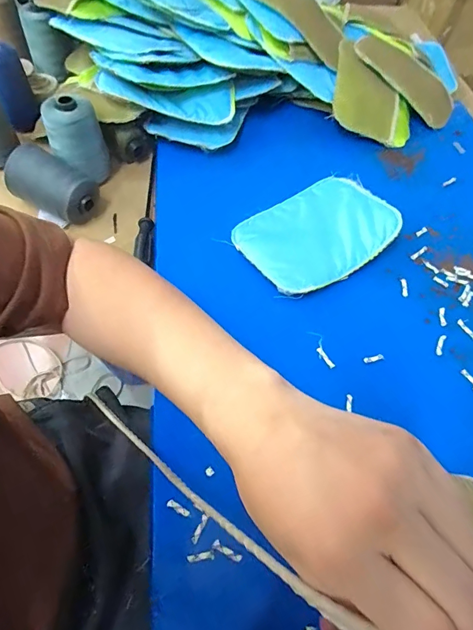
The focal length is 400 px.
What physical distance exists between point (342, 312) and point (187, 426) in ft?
0.72

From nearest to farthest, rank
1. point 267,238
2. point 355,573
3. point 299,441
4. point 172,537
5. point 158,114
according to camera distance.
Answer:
point 355,573 < point 299,441 < point 172,537 < point 267,238 < point 158,114

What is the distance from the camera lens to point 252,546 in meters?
0.21

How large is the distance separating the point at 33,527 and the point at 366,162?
0.64m

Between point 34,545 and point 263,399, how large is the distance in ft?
0.86

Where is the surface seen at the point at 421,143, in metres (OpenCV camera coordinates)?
(0.307, -0.284, 0.655)

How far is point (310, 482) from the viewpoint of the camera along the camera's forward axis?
16.8cm

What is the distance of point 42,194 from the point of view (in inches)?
19.77

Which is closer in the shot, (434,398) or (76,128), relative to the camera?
(434,398)

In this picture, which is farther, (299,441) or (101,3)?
(101,3)

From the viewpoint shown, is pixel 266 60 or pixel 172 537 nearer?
pixel 172 537

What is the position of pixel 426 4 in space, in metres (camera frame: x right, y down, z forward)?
(0.545, -0.890, 1.130)

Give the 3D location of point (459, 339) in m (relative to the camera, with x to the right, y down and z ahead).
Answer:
(0.256, 0.028, 0.456)

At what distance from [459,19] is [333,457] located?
4.846ft

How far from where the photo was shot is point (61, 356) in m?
1.25

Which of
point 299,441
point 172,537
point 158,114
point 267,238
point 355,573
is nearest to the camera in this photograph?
point 355,573

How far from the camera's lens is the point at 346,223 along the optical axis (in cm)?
52.7

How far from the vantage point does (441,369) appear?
0.43 m

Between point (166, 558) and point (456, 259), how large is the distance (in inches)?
19.12

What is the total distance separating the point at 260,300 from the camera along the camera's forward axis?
47.9cm

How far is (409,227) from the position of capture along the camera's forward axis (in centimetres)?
55.2

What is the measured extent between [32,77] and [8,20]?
147 millimetres

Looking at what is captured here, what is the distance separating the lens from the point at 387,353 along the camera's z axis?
1.448ft
